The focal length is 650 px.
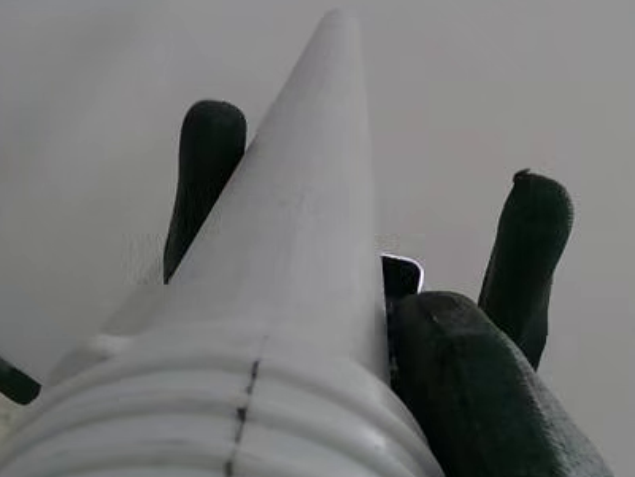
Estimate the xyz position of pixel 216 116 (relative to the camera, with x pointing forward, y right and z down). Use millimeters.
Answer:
(153, -24, -29)

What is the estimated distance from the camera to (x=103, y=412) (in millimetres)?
70

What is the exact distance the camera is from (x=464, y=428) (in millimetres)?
73

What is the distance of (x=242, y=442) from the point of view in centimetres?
6.4

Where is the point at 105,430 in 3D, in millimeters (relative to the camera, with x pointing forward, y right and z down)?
(68, -23, 21)

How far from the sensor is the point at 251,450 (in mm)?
63

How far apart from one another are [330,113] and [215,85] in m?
0.54

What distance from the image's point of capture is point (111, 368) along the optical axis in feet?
0.26

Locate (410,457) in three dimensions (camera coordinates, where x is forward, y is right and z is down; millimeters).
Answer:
(72, 11, 25)

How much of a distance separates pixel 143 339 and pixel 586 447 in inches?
2.20

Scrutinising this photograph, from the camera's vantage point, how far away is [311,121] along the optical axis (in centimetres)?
14.9

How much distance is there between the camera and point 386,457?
6.8 centimetres

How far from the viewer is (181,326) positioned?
8.5 cm

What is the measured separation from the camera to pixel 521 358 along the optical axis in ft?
0.25
